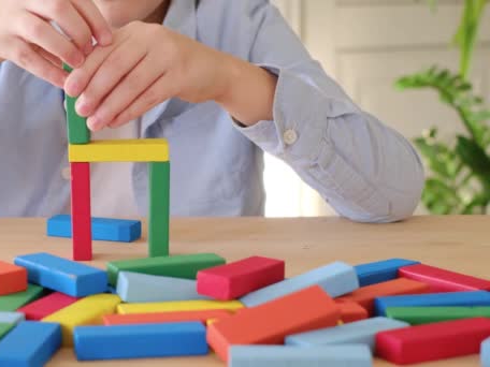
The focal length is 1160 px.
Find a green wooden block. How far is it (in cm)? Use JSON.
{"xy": [166, 265], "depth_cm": 75.9}
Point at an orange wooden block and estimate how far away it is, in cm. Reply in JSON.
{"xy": [274, 321], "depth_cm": 65.4}
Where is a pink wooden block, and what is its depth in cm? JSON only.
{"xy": [240, 277], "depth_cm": 71.1}
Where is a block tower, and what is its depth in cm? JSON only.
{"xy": [114, 153], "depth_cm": 82.7}
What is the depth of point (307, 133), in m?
0.965
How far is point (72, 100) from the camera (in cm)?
84.1
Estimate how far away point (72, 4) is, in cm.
83.7
